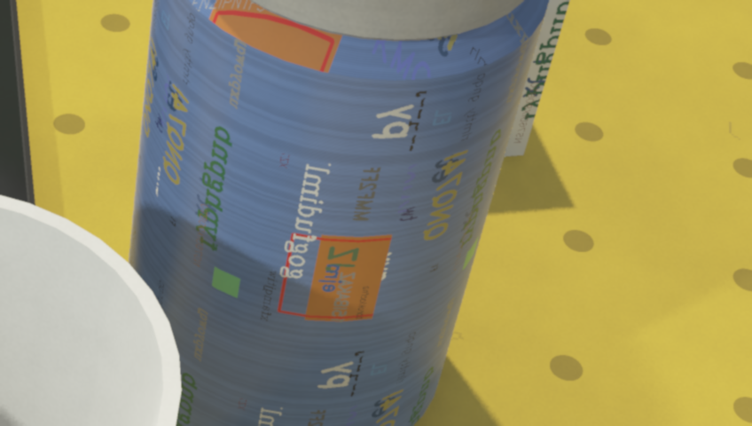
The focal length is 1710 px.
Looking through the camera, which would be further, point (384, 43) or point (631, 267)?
point (631, 267)

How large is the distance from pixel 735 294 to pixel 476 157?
5.88 inches

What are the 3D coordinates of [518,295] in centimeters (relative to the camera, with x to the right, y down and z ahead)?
(3.7, 2.2, 44.8)

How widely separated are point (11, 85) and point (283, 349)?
14.4 centimetres

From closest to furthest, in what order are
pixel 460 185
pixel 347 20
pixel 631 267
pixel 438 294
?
1. pixel 347 20
2. pixel 460 185
3. pixel 438 294
4. pixel 631 267

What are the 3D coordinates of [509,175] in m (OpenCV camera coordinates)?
(0.038, -0.011, 0.482)

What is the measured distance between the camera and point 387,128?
0.318m

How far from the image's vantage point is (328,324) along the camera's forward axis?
35.4 cm

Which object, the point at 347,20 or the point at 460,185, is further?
the point at 460,185

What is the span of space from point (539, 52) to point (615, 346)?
82 mm

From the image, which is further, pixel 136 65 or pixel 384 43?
pixel 136 65

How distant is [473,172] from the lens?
1.120ft

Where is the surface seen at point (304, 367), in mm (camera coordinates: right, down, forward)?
(-15, 33, 363)

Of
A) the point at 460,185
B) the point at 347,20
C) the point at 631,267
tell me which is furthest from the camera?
the point at 631,267

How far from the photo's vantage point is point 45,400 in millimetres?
333

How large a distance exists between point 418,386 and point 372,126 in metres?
0.090

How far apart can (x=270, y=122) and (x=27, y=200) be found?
13.2cm

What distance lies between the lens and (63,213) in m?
0.442

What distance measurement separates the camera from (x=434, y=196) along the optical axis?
1.106 feet

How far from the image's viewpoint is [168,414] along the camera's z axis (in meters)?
0.284

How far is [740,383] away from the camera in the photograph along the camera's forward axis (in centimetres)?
43.8

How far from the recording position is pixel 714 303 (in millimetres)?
458

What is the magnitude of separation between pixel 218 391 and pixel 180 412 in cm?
1.6
